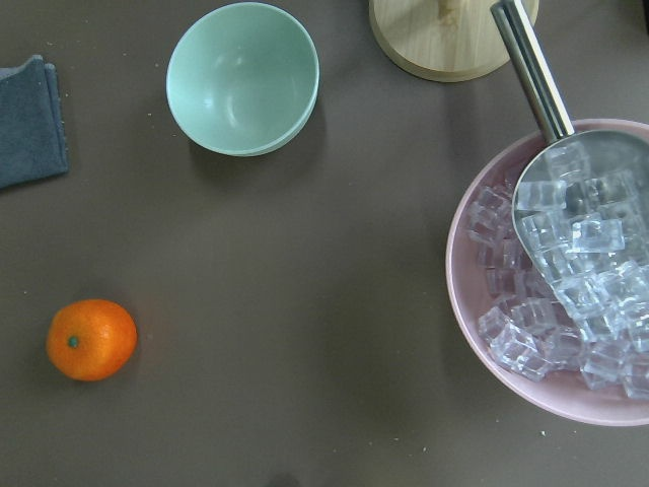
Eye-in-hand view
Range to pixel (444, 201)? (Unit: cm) That's 42 cm.
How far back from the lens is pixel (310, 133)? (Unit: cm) Its depth is about 44 cm.
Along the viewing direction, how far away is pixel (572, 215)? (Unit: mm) Estimated at 314 mm.
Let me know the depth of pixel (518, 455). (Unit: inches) I'd say 15 in.
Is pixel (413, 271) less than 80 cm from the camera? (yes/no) Yes.
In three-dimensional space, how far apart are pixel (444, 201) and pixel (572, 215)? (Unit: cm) 12 cm or so.
